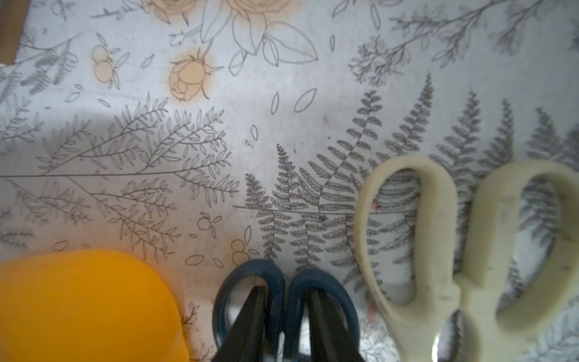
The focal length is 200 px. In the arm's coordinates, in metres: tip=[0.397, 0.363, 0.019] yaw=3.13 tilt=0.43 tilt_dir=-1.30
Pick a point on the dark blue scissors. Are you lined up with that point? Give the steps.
Dark blue scissors: at (250, 266)
Where the gripper would land: (287, 296)
Error right in the image ~ -0.016 m
Error up in the image ~ 0.014 m
Image right, in the arm's axes = (cos(yaw), sin(yaw)) = (cos(3.13), sin(3.13)) = (-1.000, 0.012)
Image up, in the arm's axes = (-sin(yaw), cos(yaw)) = (-0.012, -1.000)
Move = error right * image right + error up * image up = -0.016 * (-1.000, 0.012) + 0.014 * (-0.012, -1.000) = (0.016, -0.014) m
Target = tip + move = (0.397, 0.363) + (0.016, -0.014) = (0.413, 0.349) m
Distance to move = sqrt(0.016**2 + (-0.014)**2) = 0.021 m
Lined up (within 0.02 m)? 0.021 >= 0.02, so no
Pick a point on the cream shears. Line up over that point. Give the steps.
Cream shears: at (435, 219)
Where the gripper would land: (287, 296)
Error right in the image ~ 0.060 m
Error up in the image ~ 0.037 m
Image right, in the arm's axes = (cos(yaw), sin(yaw)) = (cos(3.13), sin(3.13)) = (-1.000, 0.012)
Image up, in the arm's axes = (-sin(yaw), cos(yaw)) = (-0.012, -1.000)
Move = error right * image right + error up * image up = 0.060 * (-1.000, 0.012) + 0.037 * (-0.012, -1.000) = (-0.060, -0.036) m
Target = tip + move = (0.397, 0.363) + (-0.060, -0.036) = (0.337, 0.327) m
Distance to move = sqrt((-0.060)**2 + (-0.036)**2) = 0.070 m
Lined up already (within 0.02 m)? 0.070 >= 0.02, so no
